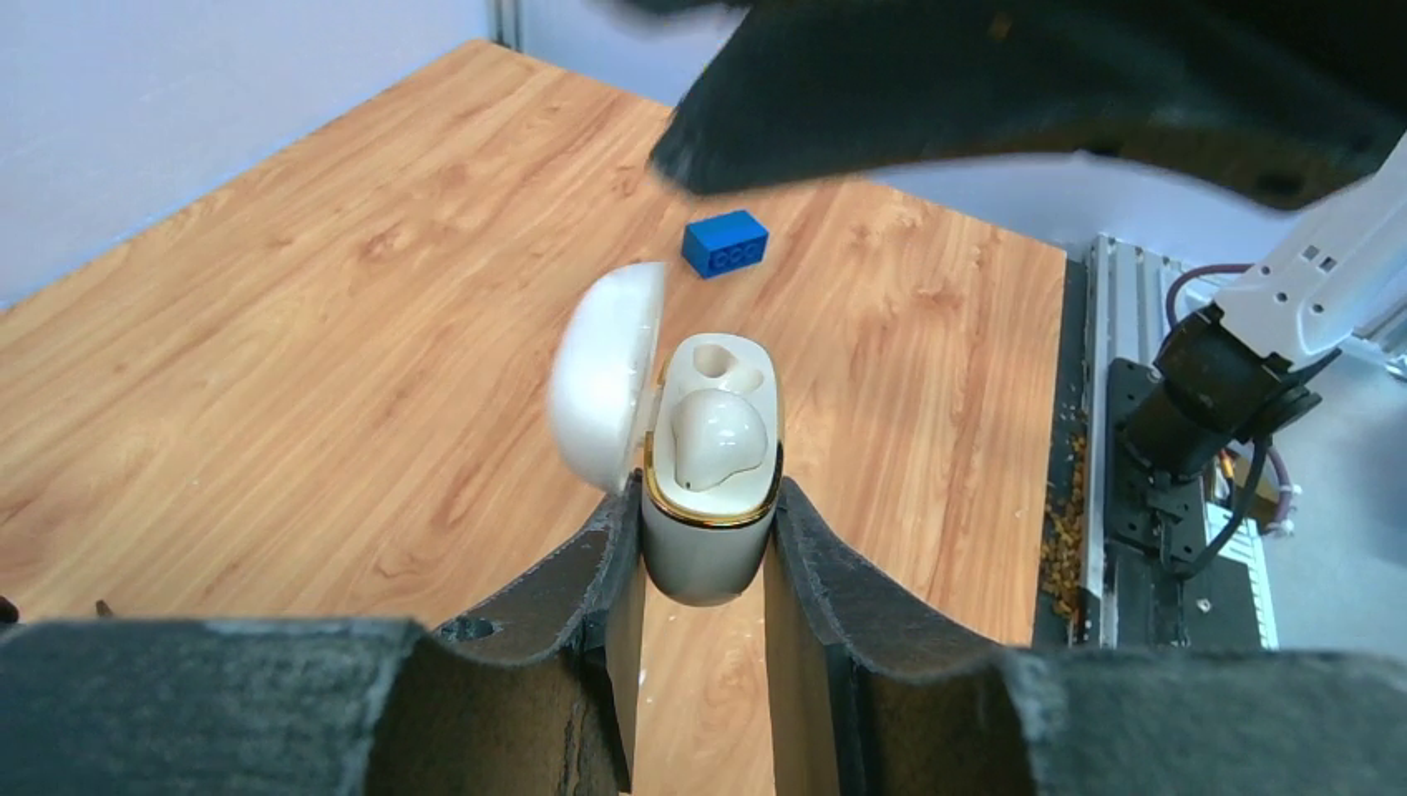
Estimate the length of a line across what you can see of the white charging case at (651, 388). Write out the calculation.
Physical size ≈ 4.9 cm
Edge pixels: (584, 296), (765, 542)
Size in pixels = √((765 − 584)² + (542 − 296)²) = 305 px
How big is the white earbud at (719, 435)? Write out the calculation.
Physical size ≈ 1.5 cm
Edge pixels: (717, 391), (723, 482)
Size in pixels = √((723 − 717)² + (482 − 391)²) = 91 px
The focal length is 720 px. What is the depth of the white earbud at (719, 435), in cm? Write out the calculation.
Depth = focal length × physical size / size in pixels = 720 × 1.5 / 91 = 11.9 cm
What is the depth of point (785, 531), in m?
0.112
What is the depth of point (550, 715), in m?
0.047
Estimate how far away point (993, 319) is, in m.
0.652
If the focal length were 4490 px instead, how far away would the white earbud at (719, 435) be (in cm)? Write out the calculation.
Depth = focal length × physical size / size in pixels = 4490 × 1.5 / 91 = 74.0 cm
